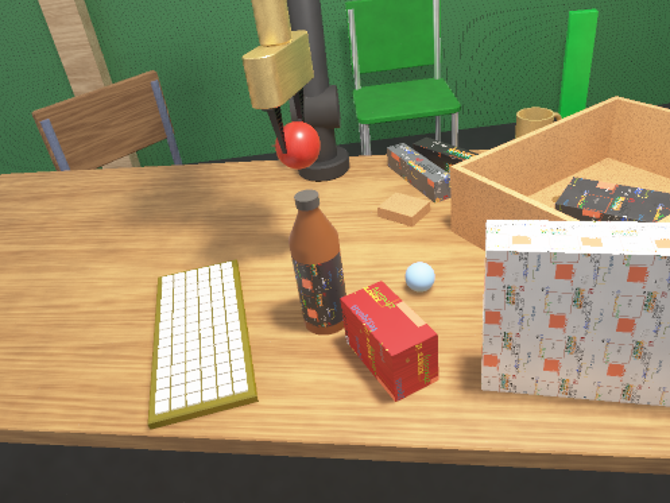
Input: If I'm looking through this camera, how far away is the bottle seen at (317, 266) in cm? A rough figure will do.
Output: Depth: 69 centimeters.
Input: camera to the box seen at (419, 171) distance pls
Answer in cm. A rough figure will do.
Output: 103 centimeters or so.
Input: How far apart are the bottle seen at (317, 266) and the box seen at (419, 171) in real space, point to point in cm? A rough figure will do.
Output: ~41 centimeters
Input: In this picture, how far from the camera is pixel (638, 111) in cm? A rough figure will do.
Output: The depth is 98 centimeters.
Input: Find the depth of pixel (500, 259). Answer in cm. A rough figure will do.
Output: Around 54 centimeters.
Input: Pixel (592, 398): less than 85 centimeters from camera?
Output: Yes.
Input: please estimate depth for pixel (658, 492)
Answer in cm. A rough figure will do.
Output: Close to 135 centimeters.
